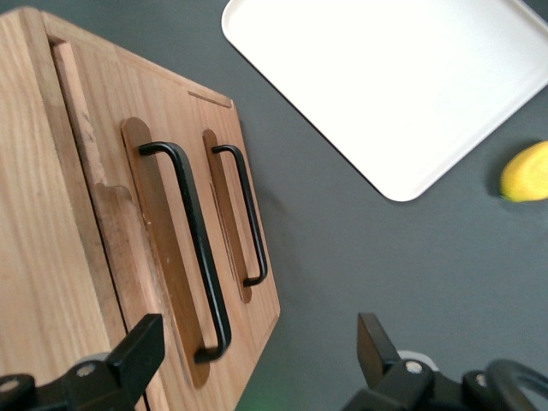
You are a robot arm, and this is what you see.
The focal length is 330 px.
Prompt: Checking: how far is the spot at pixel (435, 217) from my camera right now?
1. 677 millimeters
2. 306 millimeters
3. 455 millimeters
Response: 3

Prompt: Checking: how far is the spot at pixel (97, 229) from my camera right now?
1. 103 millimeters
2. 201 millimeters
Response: 2

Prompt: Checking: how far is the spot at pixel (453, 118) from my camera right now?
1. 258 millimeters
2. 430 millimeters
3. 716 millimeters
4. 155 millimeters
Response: 2

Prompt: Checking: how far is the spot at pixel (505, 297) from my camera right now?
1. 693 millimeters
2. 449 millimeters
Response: 2

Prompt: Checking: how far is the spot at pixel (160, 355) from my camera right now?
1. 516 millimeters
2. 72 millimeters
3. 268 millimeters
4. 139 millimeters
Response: 4

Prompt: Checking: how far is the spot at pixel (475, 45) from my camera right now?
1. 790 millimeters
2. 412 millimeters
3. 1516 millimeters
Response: 2

